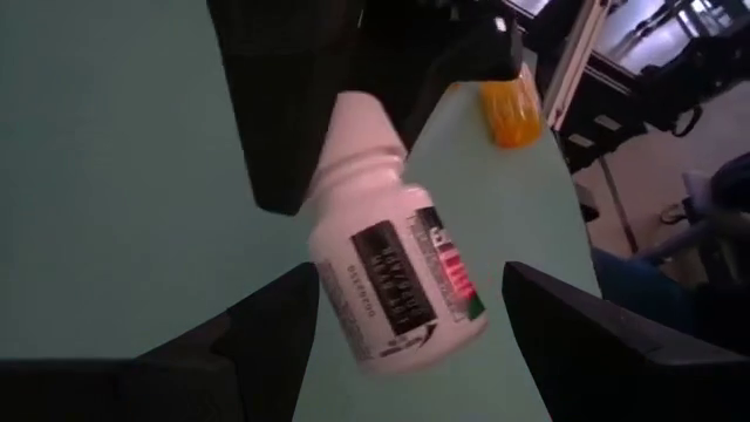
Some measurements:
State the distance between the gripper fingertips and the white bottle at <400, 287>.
0.021 m
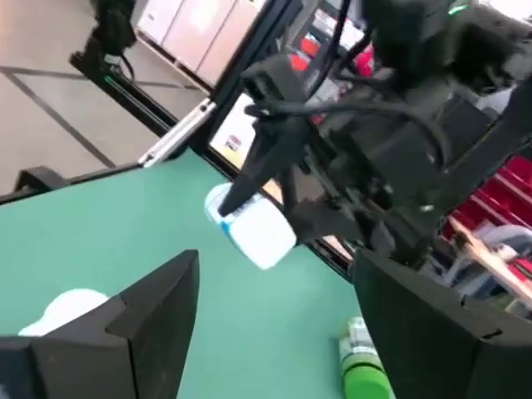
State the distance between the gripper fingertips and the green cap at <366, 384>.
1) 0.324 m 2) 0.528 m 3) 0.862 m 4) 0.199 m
1
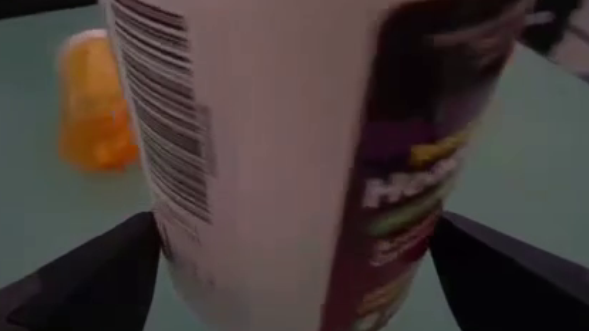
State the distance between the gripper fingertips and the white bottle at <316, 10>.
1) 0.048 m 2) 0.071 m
2
